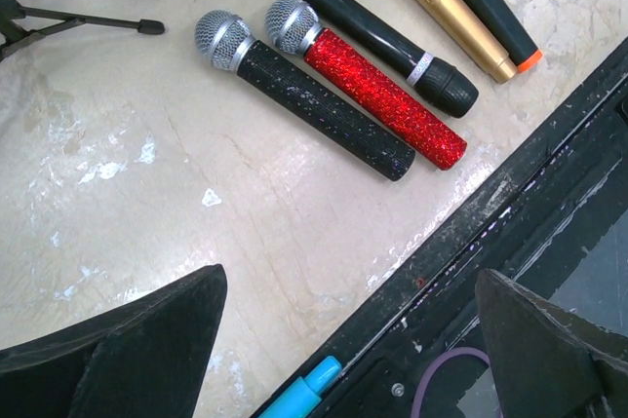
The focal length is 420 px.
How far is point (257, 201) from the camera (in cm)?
41.1
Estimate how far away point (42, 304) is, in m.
0.361
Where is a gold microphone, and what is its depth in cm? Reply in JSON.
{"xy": [470, 33], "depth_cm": 44.9}
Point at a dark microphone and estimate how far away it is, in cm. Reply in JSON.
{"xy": [229, 47], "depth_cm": 36.7}
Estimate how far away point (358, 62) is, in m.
0.403
